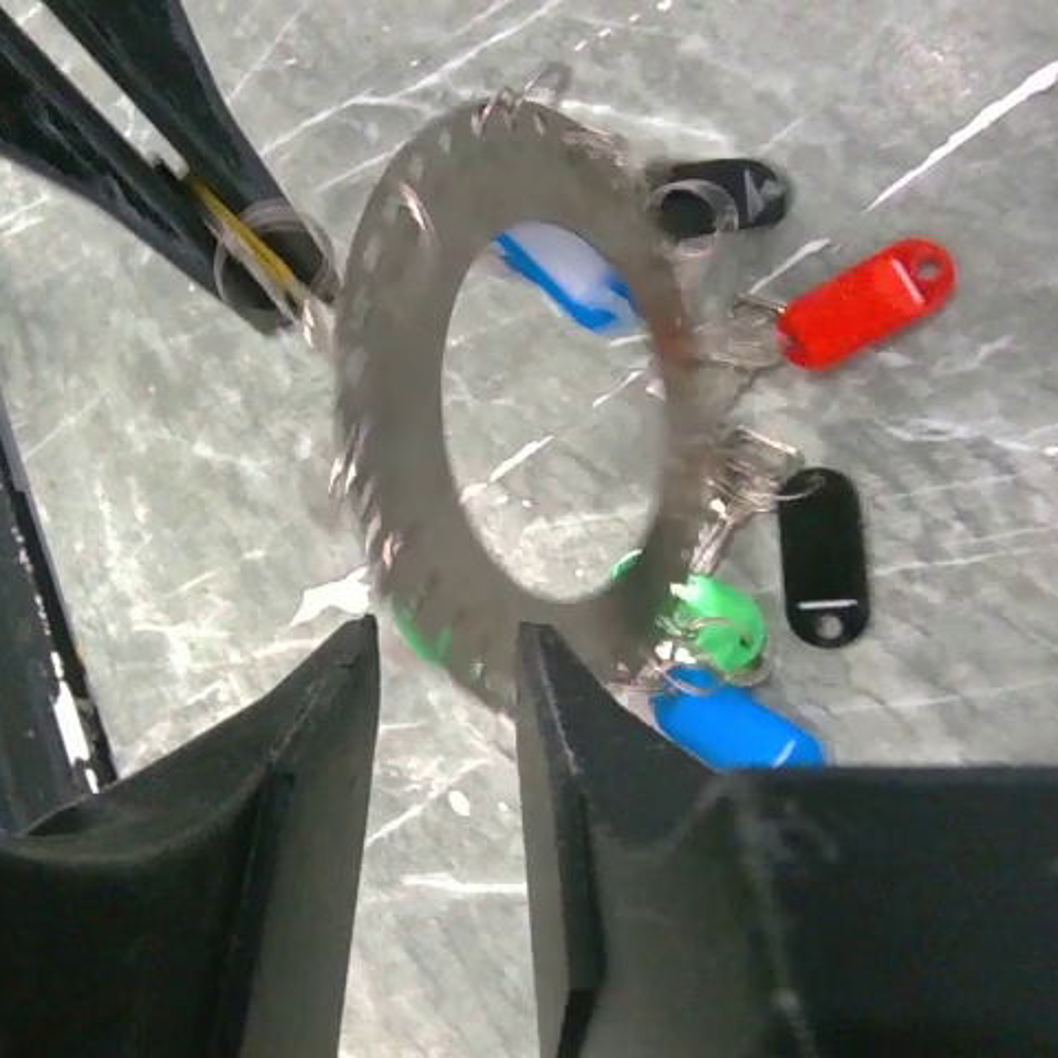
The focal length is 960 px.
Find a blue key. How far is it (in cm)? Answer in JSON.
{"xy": [732, 732], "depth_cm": 24.7}
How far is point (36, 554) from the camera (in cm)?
42.1
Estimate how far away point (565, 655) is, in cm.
12.4
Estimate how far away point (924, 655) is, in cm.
24.5
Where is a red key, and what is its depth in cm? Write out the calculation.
Pixel: (887, 292)
Edge pixels: (783, 348), (948, 260)
Size in pixels = sqrt((948 - 783)^2 + (348 - 260)^2) = 187 px
True size: about 5.0 cm
Distance = focal length * true size / size in pixels = 960 * 5.0 / 187 = 25.7 cm
